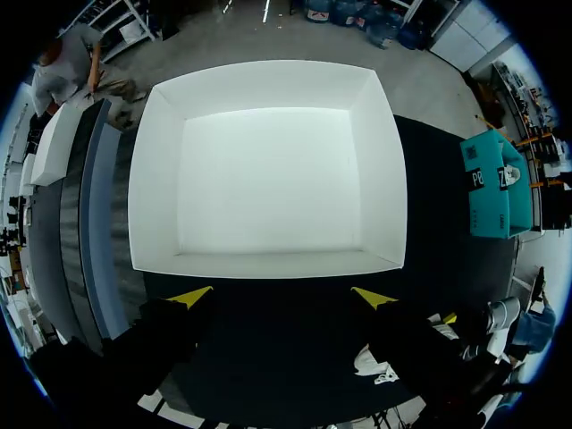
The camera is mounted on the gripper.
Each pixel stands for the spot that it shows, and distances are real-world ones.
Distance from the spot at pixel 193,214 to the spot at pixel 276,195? Approx. 169 mm
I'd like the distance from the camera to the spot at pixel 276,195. Approx. 345 mm
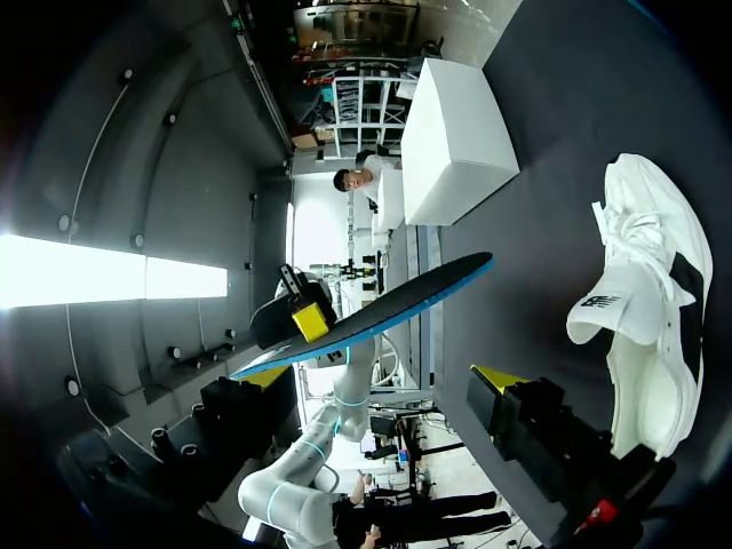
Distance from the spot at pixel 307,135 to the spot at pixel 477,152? Approx. 4616 mm
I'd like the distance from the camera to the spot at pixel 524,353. Approx. 365 mm
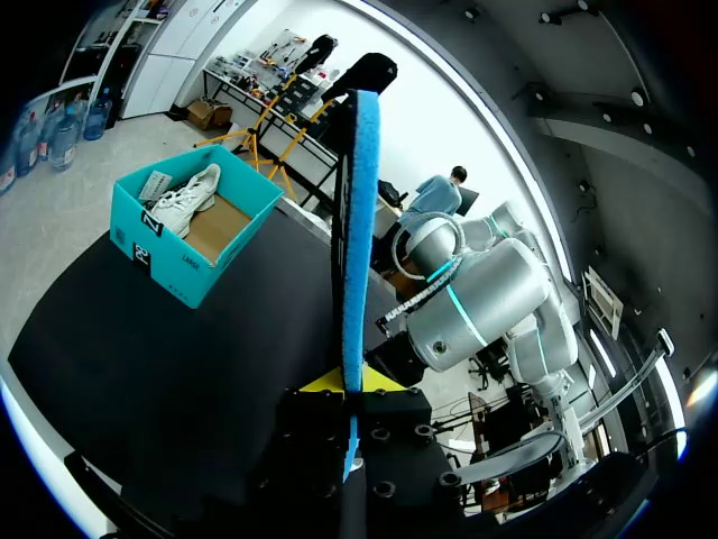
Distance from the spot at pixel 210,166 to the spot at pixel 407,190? Approx. 2857 mm
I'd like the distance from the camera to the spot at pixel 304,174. Approx. 3069 mm
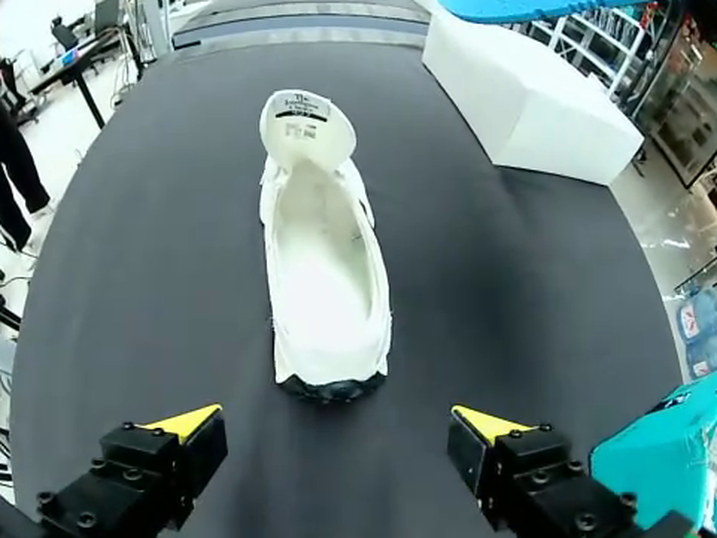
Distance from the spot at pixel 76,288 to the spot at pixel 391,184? Approx. 405 mm
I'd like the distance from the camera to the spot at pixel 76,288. Approx. 258 mm
